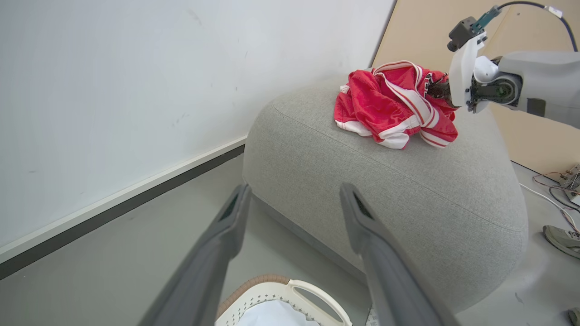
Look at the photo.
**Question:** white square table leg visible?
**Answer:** No

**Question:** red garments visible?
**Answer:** Yes

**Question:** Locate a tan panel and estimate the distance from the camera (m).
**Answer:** column 421, row 36, 1.181 m

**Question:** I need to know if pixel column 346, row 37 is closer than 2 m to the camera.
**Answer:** Yes

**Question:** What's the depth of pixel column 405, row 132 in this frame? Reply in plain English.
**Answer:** Relative to the camera, pixel column 405, row 132 sits at a depth of 0.375 m.

